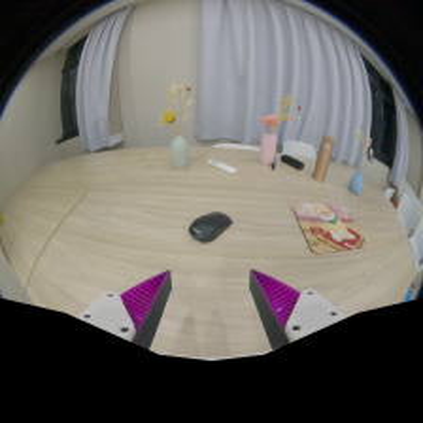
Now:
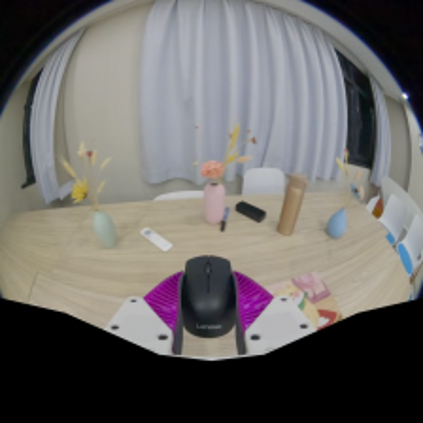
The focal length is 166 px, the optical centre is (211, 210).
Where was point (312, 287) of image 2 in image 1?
[340, 213]
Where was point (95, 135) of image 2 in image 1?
[152, 93]
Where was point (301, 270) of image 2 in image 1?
[331, 202]
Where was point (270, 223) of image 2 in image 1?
[307, 172]
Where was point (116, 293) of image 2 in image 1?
[191, 194]
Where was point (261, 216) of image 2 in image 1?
[301, 166]
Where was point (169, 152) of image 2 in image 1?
[221, 115]
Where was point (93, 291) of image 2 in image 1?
[166, 194]
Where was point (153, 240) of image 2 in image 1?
[220, 166]
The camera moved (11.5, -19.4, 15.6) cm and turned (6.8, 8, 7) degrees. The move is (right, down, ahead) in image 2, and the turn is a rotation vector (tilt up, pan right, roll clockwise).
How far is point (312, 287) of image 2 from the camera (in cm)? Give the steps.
Same point in image 1: (340, 213)
Lens distortion: too large to triangulate
Depth ≈ 34.7 cm
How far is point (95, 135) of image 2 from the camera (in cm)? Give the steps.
Same point in image 1: (152, 93)
Lens distortion: too large to triangulate
Depth ≈ 85.0 cm
